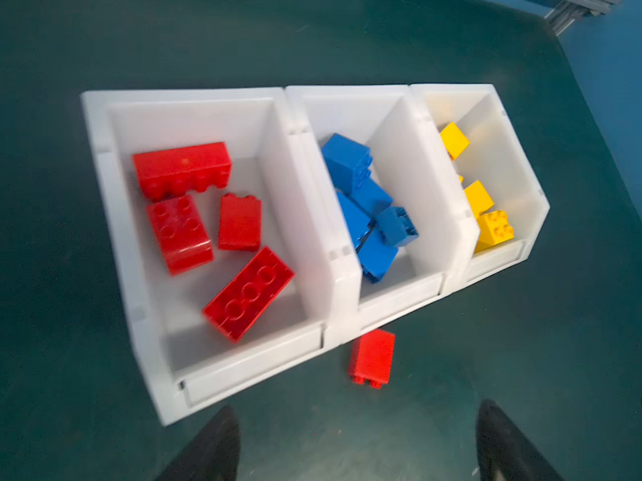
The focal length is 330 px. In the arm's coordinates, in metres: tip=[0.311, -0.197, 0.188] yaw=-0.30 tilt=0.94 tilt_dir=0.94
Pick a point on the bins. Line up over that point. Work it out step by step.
Bins: pixel (249, 368)
Where the gripper would land: (256, 385)
Error right in the picture ≈ -0.011 m
Error up in the picture ≈ 0.011 m
Picture right, in the arm's axes = (cos(yaw), sin(yaw)) = (cos(-0.30), sin(-0.30)) = (0.955, -0.296)
Picture up, in the arm's axes = (-sin(yaw), cos(yaw)) = (0.296, 0.955)
Move = error right × picture right + error up × picture up = -0.011 × (0.955, -0.296) + 0.011 × (0.296, 0.955) = (-0.007, 0.014) m
Target = tip + move = (0.311, -0.197) + (-0.007, 0.014) = (0.304, -0.183) m
Length of the move = √((-0.007)² + 0.014²) = 0.016 m
Lined up to begin with (within 0.02 m)? 0.016 < 0.02, so yes
